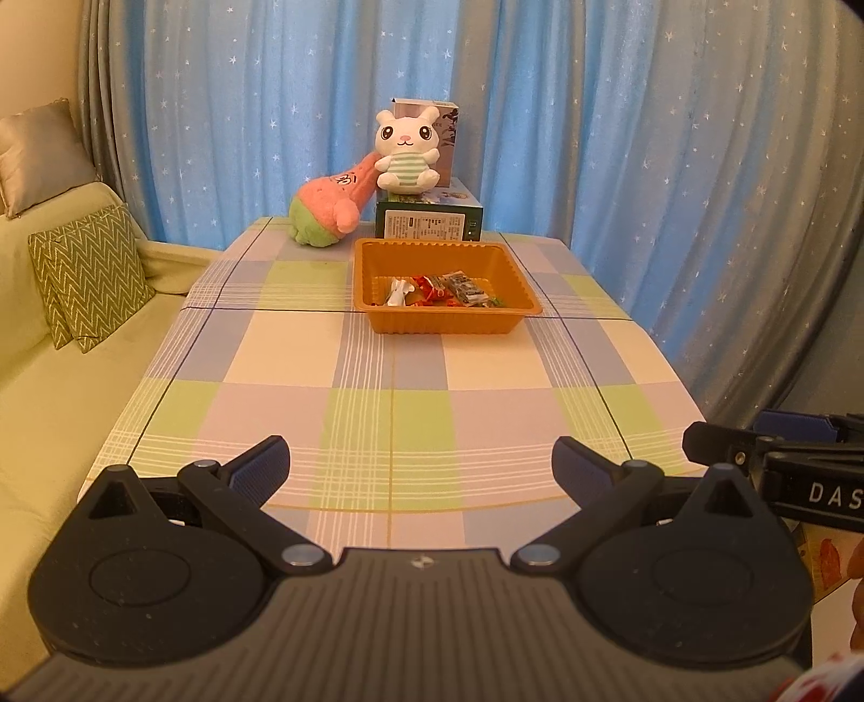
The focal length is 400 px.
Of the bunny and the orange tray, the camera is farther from the bunny.
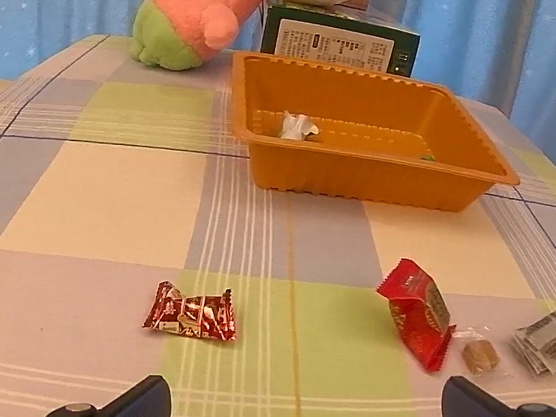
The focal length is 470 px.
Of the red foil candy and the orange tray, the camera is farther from the orange tray.
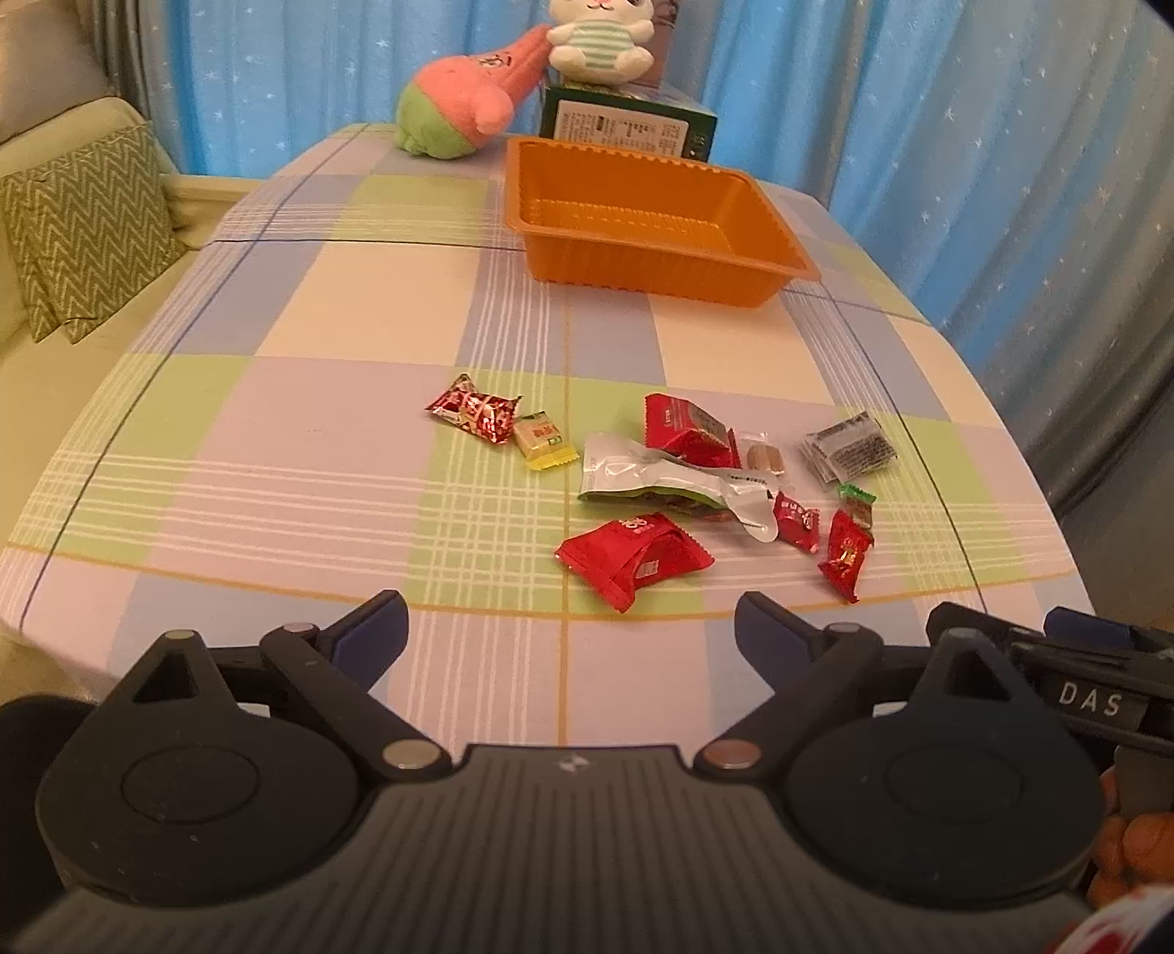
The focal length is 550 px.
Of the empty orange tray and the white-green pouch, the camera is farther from the empty orange tray.
